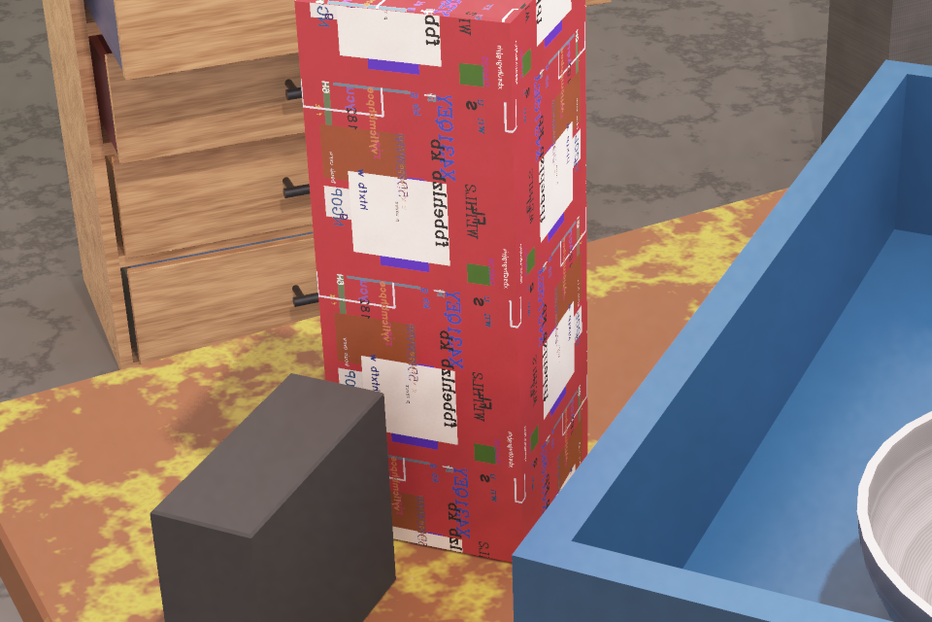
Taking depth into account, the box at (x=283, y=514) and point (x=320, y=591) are 42 mm apart.
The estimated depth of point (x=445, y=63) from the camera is 562 mm.
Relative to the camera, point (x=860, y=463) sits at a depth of 682 mm.
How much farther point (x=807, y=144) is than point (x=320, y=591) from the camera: 1988 mm.
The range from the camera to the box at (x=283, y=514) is 552 mm.
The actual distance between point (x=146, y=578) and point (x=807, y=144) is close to 2033 mm.
